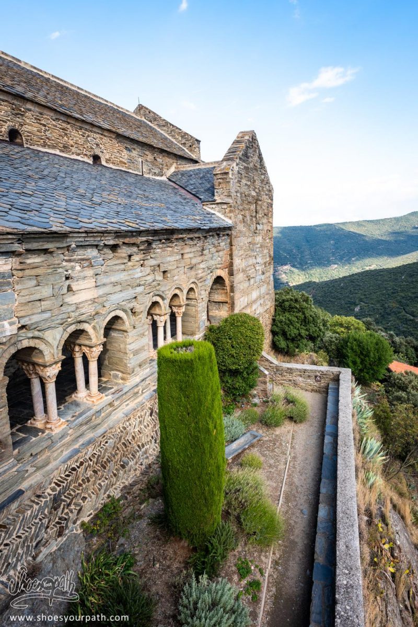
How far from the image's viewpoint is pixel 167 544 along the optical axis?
5707mm

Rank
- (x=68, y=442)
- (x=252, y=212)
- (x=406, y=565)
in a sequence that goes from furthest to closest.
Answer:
1. (x=252, y=212)
2. (x=406, y=565)
3. (x=68, y=442)

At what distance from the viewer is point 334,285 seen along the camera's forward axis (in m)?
47.4

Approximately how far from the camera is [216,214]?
424 inches

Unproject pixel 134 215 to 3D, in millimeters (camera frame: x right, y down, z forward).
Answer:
(-1532, -1996, 6809)

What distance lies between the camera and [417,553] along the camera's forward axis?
7895mm

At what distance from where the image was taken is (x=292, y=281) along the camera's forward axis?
67062 millimetres

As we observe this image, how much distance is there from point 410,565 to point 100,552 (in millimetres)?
6197

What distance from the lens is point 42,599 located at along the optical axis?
4.67m

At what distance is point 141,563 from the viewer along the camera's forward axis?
214 inches

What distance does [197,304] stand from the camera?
384 inches

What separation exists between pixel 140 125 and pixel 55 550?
14312 millimetres

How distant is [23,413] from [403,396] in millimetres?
18052

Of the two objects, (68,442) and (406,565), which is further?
(406,565)

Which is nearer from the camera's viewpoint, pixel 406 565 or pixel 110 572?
pixel 110 572

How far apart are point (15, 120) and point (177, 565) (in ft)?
33.1

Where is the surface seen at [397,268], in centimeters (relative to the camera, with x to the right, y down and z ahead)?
(2444, -581, 4312)

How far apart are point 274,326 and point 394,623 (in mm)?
11523

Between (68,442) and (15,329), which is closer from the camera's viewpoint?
(15,329)

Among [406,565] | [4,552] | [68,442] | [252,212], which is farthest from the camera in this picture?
[252,212]

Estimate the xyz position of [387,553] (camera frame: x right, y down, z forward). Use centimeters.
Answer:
(330, 442, 614)

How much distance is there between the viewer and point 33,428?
18.0 feet

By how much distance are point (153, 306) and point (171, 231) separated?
1.83 meters
